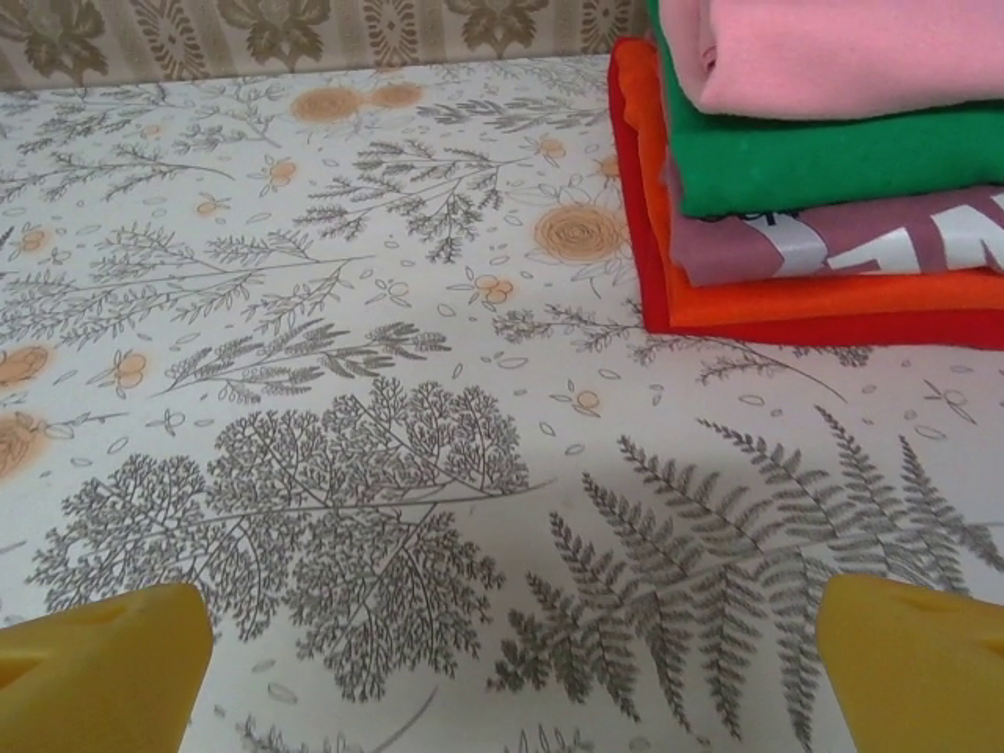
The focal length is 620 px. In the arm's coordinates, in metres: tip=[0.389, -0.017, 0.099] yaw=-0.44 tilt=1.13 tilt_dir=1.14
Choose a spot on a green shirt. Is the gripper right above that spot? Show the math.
Green shirt: at (832, 157)
Where the gripper would land: (521, 721)
Offset right in the image ≈ 0.103 m
Offset up in the image ≈ 0.140 m
Image right, in the arm's axes = (cos(yaw), sin(yaw)) = (cos(-0.44), sin(-0.44)) = (0.905, -0.426)
Image up, in the arm's axes = (-sin(yaw), cos(yaw)) = (0.426, 0.905)
Move = offset right * image right + offset up * image up = 0.103 * (0.905, -0.426) + 0.140 * (0.426, 0.905) = (0.153, 0.083) m
New position = tip + move = (0.389, -0.017) + (0.153, 0.083) = (0.542, 0.066) m
Distance to move = sqrt(0.153^2 + 0.083^2) = 0.174 m
Lined up (within 0.02 m)? 0.174 >= 0.02, so no
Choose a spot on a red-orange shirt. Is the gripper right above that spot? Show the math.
Red-orange shirt: at (816, 306)
Where the gripper would land: (521, 721)
Offset right in the image ≈ 0.106 m
Offset up in the image ≈ 0.120 m
Image right, in the arm's axes = (cos(yaw), sin(yaw)) = (cos(-0.44), sin(-0.44)) = (0.905, -0.426)
Image up, in the arm's axes = (-sin(yaw), cos(yaw)) = (0.426, 0.905)
Move = offset right * image right + offset up * image up = 0.106 * (0.905, -0.426) + 0.120 * (0.426, 0.905) = (0.147, 0.063) m
New position = tip + move = (0.389, -0.017) + (0.147, 0.063) = (0.536, 0.046) m
Distance to move = sqrt(0.147^2 + 0.063^2) = 0.160 m
Lined up (within 0.02 m)? 0.160 >= 0.02, so no
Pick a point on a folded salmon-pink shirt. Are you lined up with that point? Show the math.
Folded salmon-pink shirt: at (847, 55)
Where the gripper would land: (521, 721)
Offset right in the image ≈ 0.096 m
Offset up in the image ≈ 0.143 m
Image right, in the arm's axes = (cos(yaw), sin(yaw)) = (cos(-0.44), sin(-0.44)) = (0.905, -0.426)
Image up, in the arm's axes = (-sin(yaw), cos(yaw)) = (0.426, 0.905)
Move = offset right * image right + offset up * image up = 0.096 * (0.905, -0.426) + 0.143 * (0.426, 0.905) = (0.148, 0.089) m
New position = tip + move = (0.389, -0.017) + (0.148, 0.089) = (0.537, 0.072) m
Distance to move = sqrt(0.148^2 + 0.089^2) = 0.173 m
Lined up (within 0.02 m)? 0.173 >= 0.02, so no
